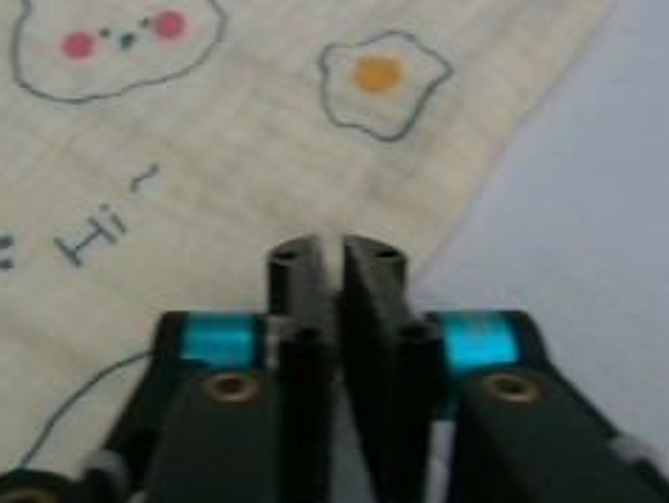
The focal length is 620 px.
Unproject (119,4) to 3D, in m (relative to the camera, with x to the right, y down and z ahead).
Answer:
(-0.057, -0.065, 0.158)

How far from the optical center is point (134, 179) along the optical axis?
0.13m

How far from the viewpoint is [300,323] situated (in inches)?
3.12

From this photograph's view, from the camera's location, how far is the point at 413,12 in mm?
155

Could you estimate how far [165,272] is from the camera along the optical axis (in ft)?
0.39

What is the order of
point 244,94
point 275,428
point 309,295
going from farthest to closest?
1. point 244,94
2. point 309,295
3. point 275,428

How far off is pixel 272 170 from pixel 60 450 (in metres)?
0.07

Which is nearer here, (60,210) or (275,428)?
(275,428)

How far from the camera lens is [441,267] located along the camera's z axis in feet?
0.40

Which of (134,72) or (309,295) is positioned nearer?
(309,295)

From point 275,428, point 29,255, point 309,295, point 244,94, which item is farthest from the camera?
point 244,94

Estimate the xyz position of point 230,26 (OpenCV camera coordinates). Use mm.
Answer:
(-27, -56, 154)

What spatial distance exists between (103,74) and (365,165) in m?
0.07

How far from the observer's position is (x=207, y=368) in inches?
2.83

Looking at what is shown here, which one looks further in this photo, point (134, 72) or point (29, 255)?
point (134, 72)

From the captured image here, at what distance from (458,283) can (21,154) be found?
10.1cm

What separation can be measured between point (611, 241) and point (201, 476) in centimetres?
9.7

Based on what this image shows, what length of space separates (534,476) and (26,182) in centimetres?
11.9

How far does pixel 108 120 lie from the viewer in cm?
13.9

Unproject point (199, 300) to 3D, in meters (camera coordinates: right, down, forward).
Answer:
(-0.024, 0.009, 0.105)

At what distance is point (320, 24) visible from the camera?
154 millimetres

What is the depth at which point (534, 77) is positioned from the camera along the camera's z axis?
5.68 inches
